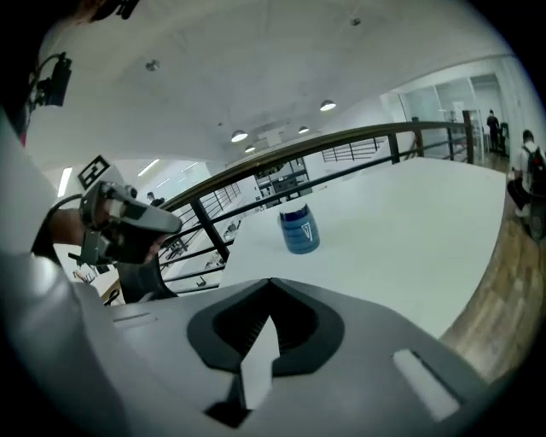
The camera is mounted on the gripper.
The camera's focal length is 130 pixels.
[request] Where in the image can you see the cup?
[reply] <299, 230>
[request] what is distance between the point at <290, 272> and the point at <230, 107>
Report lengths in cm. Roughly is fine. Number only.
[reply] 447
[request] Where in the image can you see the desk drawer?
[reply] no desk drawer visible
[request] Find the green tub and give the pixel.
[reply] not in this picture
